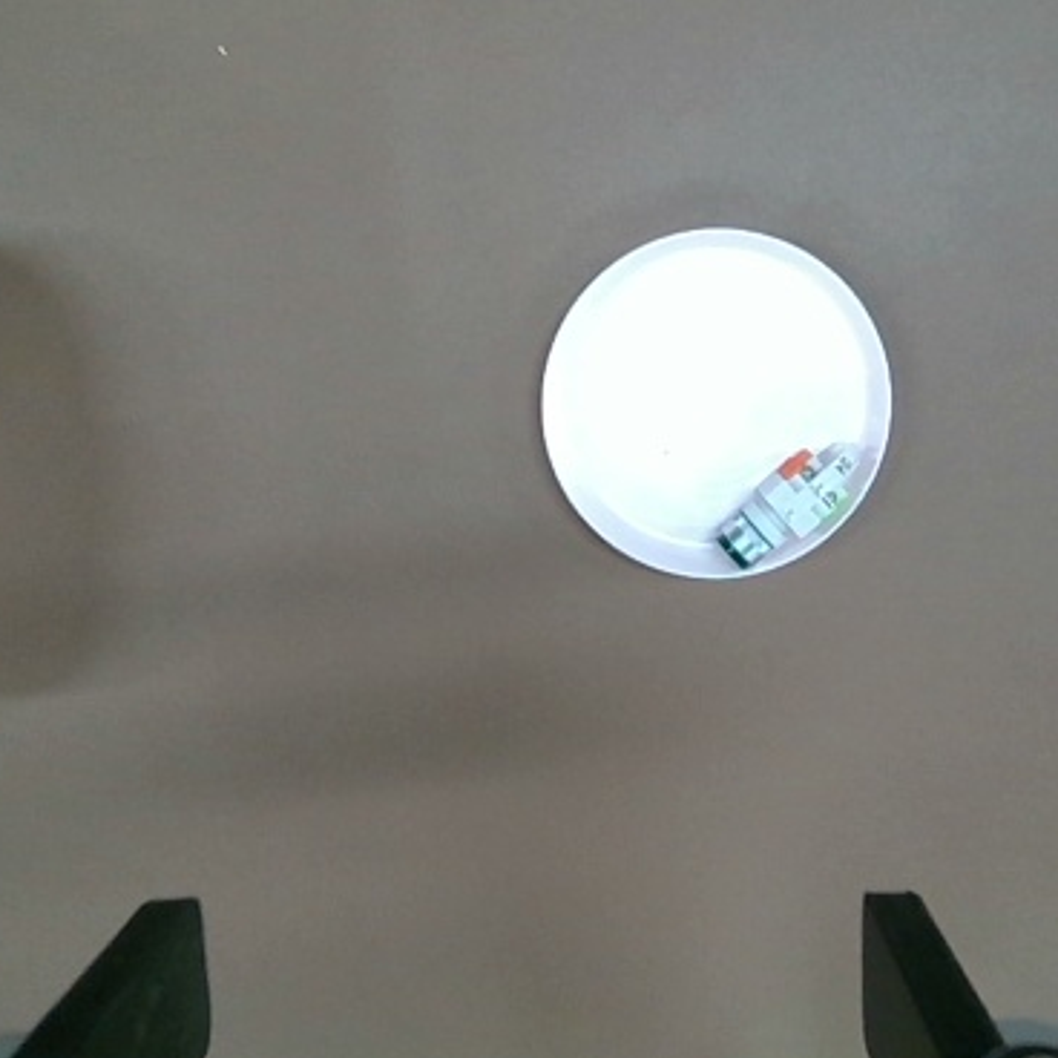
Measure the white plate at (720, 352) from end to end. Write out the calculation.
Real size ≈ 18.4 cm
Endpoints: (717, 231), (717, 576)
Apparent size = 576 - 231 = 345 px
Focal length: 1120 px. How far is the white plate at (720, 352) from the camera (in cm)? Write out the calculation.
Distance from the camera = focal length × real size / apparent size = 1120 × 18.4 / 345 = 59.7 cm
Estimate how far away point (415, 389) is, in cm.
60.8
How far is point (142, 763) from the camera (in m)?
0.645
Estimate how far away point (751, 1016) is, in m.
0.663
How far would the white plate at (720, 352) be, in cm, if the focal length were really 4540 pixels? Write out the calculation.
Distance from the camera = focal length × real size / apparent size = 4540 × 18.4 / 345 = 242.1 cm
